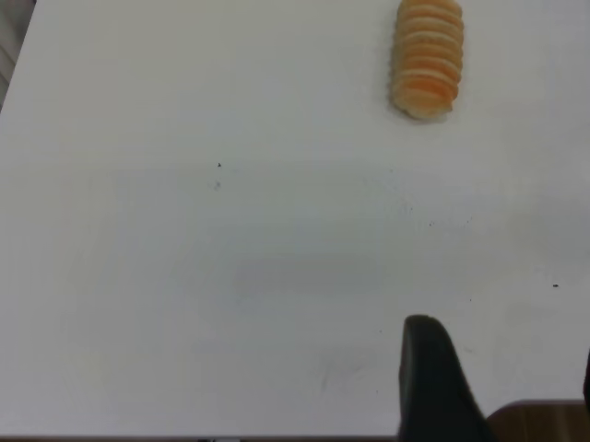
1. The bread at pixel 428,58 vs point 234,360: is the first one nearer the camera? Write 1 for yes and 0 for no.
0
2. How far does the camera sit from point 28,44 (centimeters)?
58.6 centimeters.
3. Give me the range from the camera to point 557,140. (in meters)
0.519 meters.
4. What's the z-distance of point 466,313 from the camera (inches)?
17.5 inches.
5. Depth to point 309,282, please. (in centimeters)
45.9 centimeters.
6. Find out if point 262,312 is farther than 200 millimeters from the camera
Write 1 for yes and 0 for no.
1
